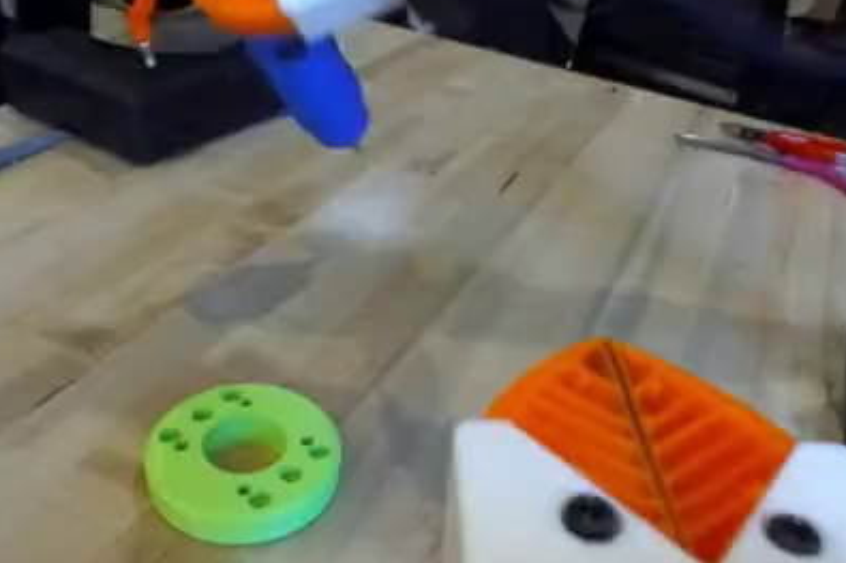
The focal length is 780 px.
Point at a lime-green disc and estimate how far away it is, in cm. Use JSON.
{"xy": [245, 448], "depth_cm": 37.6}
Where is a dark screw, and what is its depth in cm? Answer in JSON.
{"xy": [592, 516], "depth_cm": 11.4}
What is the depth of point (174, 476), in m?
0.34
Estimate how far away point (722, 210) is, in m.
0.67
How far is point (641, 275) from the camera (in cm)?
56.9
